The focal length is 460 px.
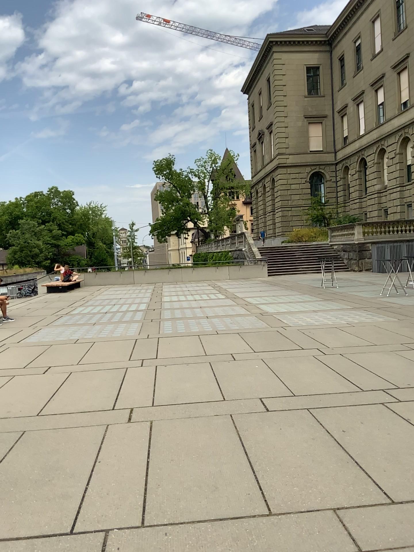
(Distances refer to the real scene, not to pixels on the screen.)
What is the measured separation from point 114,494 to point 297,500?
1159 millimetres

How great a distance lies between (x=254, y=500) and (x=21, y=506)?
4.76 feet

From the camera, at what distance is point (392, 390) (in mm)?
4777

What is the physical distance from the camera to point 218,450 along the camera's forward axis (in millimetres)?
3510

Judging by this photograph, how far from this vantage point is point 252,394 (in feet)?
15.7

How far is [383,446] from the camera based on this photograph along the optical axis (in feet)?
11.4

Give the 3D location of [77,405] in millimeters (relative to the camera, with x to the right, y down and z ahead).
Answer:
(-1320, 1328, 4656)

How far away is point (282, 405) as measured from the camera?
4.46 meters

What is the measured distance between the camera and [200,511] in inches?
107

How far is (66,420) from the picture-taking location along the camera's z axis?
14.0 feet

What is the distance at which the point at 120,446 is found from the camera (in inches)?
144

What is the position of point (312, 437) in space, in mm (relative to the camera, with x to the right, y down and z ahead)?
(843, 1313, 3693)

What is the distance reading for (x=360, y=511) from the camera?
2658mm

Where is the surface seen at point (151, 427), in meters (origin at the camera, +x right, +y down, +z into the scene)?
(-0.50, 1.34, 4.03)
